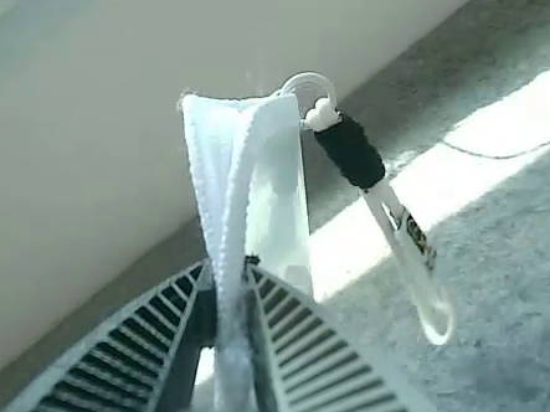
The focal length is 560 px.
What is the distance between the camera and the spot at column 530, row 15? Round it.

44 cm

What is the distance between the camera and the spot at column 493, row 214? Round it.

34 cm

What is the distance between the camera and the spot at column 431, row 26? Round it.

51 cm

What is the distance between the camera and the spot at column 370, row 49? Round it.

50 cm

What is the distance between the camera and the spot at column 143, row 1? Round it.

43 cm

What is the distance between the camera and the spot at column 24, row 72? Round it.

44 cm

